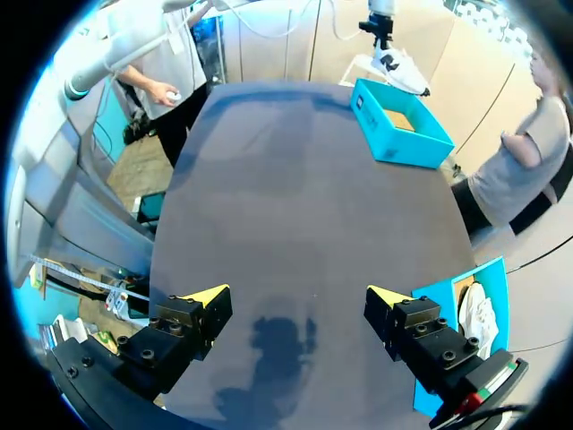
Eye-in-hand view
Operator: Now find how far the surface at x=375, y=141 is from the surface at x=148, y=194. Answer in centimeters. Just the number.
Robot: 122.7
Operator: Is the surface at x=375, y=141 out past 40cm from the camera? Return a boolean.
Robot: true
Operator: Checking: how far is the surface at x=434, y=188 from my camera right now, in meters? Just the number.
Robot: 0.540
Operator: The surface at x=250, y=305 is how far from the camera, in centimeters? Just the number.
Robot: 35.3
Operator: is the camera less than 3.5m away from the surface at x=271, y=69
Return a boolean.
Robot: true
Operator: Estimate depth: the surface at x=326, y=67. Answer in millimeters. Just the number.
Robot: 1572
